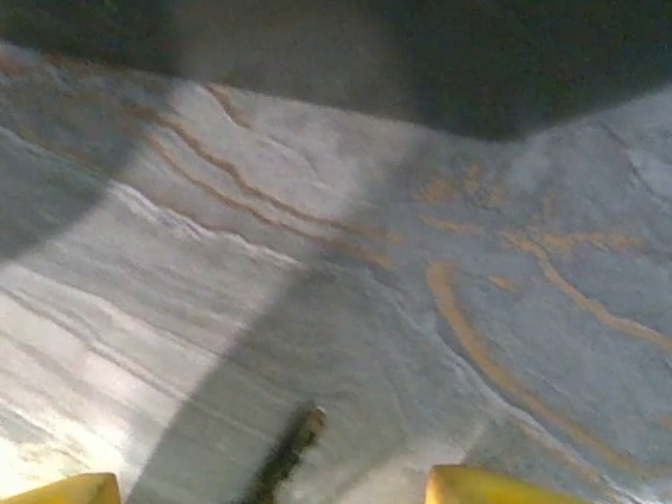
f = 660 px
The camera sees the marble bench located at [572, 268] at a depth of 99 mm.
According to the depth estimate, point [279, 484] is 95 mm from the camera.
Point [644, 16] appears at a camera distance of 98 mm.
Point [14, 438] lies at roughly 90 mm from the camera.
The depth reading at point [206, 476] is 94 mm.
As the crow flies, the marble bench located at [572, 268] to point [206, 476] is 60 mm.
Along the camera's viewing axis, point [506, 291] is 98 mm out.
